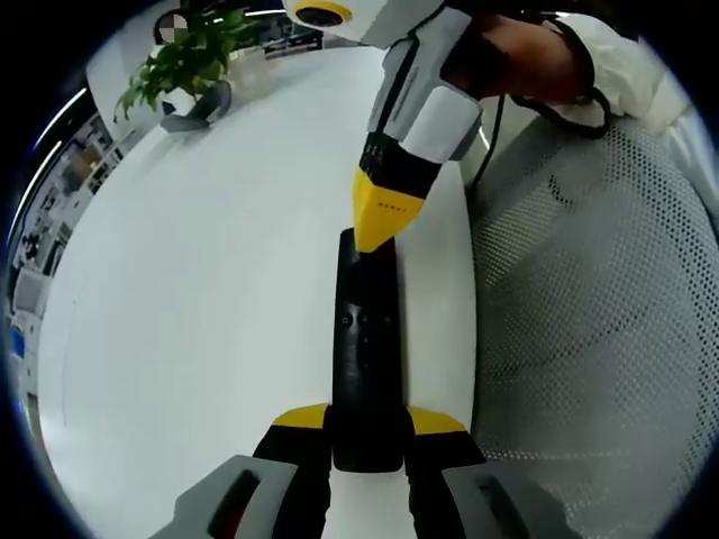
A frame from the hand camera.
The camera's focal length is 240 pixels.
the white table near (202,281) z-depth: 160 millimeters
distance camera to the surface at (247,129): 273 millimeters
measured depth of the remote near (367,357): 114 millimeters
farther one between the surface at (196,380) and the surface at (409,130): the surface at (196,380)
